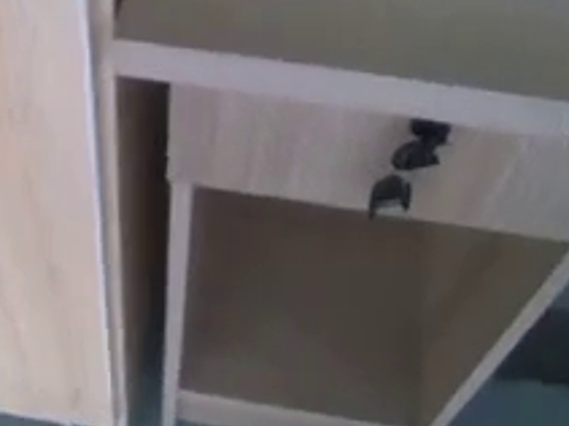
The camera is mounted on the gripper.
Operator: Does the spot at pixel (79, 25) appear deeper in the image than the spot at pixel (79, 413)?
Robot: nope
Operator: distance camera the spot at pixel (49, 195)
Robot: 58.2 cm
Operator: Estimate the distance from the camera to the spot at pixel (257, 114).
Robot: 51.4 cm
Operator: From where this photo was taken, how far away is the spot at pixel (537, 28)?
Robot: 50.2 cm
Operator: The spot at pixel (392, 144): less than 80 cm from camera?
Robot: yep
